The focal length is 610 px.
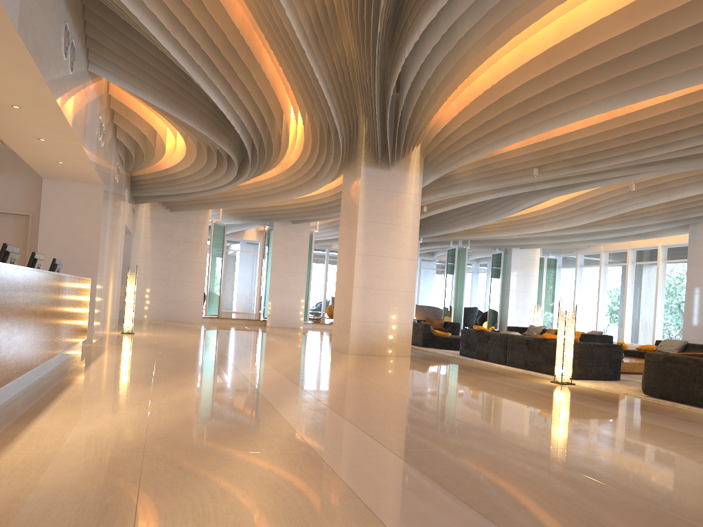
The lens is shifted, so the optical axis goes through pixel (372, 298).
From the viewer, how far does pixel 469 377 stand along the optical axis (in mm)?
8786

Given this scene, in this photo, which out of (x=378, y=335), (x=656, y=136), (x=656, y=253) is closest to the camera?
(x=656, y=136)

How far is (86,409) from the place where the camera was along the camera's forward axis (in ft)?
15.1

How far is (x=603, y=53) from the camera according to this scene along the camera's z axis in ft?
21.8

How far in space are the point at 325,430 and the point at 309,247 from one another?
17.5 metres

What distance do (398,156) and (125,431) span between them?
342 inches

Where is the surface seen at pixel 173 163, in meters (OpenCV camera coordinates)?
(-4.71, -3.19, 14.39)

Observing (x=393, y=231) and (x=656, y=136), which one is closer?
(x=656, y=136)

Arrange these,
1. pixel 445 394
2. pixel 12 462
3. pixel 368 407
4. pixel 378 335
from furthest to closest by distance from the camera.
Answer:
pixel 378 335, pixel 445 394, pixel 368 407, pixel 12 462

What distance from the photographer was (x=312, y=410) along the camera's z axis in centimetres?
520

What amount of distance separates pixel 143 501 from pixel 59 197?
8514mm

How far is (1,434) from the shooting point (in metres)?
3.68

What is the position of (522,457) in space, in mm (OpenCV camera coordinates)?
(985, 1046, 4012)

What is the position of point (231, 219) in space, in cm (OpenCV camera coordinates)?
(-494, -279, 2135)

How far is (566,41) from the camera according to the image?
6869 mm

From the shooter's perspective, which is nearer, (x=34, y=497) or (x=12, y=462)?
(x=34, y=497)

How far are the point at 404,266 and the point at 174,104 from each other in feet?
16.5

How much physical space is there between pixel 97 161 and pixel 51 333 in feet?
12.1

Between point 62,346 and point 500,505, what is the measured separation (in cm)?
576

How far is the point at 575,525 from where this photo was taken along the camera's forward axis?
2747 millimetres

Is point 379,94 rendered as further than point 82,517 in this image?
Yes

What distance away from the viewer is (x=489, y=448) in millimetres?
4210

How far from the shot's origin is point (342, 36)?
6.86m
